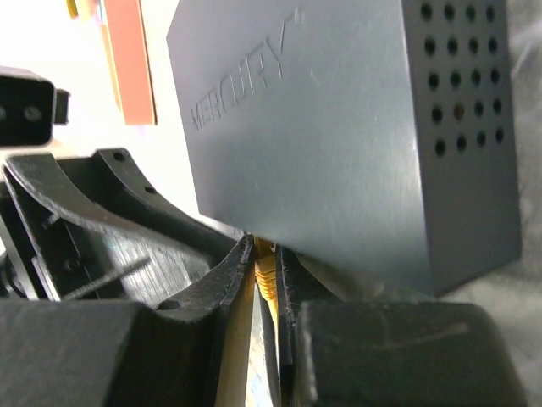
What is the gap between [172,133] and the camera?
0.359 m

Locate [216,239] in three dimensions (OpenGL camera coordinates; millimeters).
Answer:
(-31, -19, -171)

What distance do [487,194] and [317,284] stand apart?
0.048m

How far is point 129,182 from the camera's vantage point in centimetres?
19.8

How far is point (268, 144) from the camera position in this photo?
9.1 centimetres

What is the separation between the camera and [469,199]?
0.176ft

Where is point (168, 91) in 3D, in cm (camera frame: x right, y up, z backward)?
(-10.7, 10.9, -32.7)

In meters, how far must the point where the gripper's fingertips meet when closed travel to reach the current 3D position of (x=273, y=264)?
0.010

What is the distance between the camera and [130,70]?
39.8 centimetres

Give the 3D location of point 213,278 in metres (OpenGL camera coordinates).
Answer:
(-0.018, -0.022, -0.095)

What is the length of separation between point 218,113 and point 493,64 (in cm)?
9.1

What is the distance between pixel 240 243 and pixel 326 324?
10.1cm

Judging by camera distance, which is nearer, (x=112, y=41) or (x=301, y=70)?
(x=301, y=70)

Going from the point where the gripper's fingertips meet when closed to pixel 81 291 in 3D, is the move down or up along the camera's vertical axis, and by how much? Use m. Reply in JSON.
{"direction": "down", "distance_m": 0.024}

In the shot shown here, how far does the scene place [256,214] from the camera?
0.111 metres

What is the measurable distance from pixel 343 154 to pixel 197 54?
0.097 meters

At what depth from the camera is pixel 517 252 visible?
0.200ft

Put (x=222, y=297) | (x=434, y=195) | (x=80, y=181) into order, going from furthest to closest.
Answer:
(x=80, y=181) > (x=222, y=297) > (x=434, y=195)

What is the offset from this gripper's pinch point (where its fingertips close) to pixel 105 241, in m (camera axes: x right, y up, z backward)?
(-0.077, 0.000, -0.009)

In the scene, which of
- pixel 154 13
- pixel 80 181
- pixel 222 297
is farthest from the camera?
pixel 154 13

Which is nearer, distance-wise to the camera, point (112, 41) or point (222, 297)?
point (222, 297)

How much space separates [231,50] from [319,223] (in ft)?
0.202

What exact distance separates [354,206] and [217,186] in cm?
9.4

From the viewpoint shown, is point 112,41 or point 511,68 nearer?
point 511,68

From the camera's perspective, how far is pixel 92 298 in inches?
6.44

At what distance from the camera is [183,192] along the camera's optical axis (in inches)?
14.88

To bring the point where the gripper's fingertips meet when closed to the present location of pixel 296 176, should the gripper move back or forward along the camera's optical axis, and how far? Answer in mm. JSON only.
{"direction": "back", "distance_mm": 69}
